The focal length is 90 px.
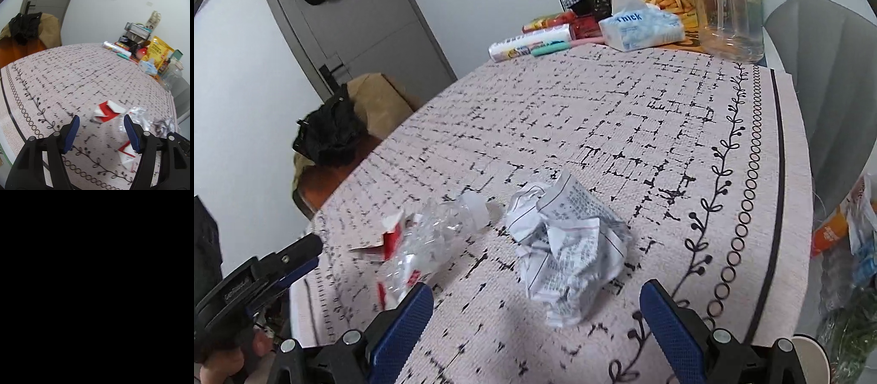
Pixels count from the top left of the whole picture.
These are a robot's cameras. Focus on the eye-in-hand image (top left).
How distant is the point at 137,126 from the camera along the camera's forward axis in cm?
8.4

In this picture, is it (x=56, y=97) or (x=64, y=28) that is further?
(x=64, y=28)

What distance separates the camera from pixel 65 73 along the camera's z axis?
0.256 metres

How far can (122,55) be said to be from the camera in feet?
1.714

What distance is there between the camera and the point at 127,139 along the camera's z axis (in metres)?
0.177

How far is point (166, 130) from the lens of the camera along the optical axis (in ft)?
0.566

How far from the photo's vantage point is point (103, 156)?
139 mm

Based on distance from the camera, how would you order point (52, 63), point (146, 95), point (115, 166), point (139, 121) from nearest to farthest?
point (115, 166) < point (139, 121) < point (52, 63) < point (146, 95)

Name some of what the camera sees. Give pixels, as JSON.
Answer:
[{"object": "clear bottle", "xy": [136, 118]}]

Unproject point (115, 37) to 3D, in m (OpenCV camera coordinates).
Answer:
(0.243, -0.711, 0.926)

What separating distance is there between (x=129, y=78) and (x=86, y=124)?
285 millimetres

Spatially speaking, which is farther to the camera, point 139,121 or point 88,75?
point 88,75

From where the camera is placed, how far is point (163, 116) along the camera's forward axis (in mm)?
276

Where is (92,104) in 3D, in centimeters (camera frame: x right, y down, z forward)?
(-0.5, 2.2, 21.4)

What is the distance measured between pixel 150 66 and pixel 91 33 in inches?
39.53

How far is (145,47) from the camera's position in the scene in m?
0.600

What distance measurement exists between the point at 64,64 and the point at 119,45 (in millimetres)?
449

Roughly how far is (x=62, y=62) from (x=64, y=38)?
1.522 metres
